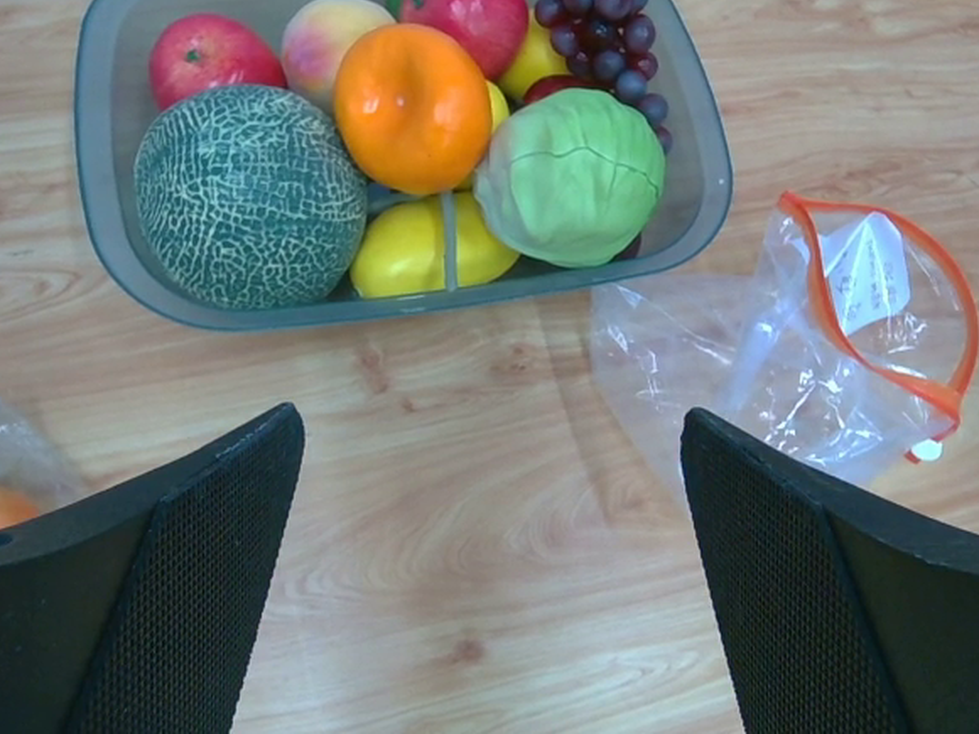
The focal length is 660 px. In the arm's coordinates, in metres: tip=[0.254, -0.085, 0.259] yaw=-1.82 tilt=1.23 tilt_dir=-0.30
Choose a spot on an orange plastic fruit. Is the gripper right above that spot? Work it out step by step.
Orange plastic fruit: at (411, 91)
Going straight down, the gripper lands at: (433, 522)
Offset right in the image ≈ -0.025 m
Offset up in the image ≈ 0.187 m
Image right, in the arm's axes = (cos(yaw), sin(yaw)) = (cos(-1.82), sin(-1.82)) = (-0.247, -0.969)
Image up, in the arm's axes = (-sin(yaw), cos(yaw)) = (0.969, -0.247)
Move = offset right × image right + offset up × image up = -0.025 × (-0.247, -0.969) + 0.187 × (0.969, -0.247) = (0.187, -0.022) m
New position = tip + move = (0.254, -0.085) + (0.187, -0.022) = (0.441, -0.107) m
Length of the move = √(0.187² + (-0.022)²) = 0.188 m
Lined up (within 0.02 m)? 0.188 ≥ 0.02, so no
